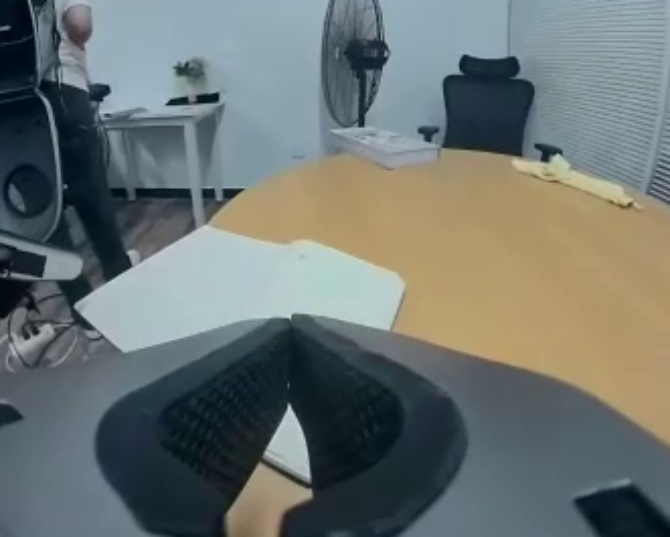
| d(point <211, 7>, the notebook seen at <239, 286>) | 2.0 m |
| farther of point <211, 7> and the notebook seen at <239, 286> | point <211, 7> |
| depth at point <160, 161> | 2.0 m |
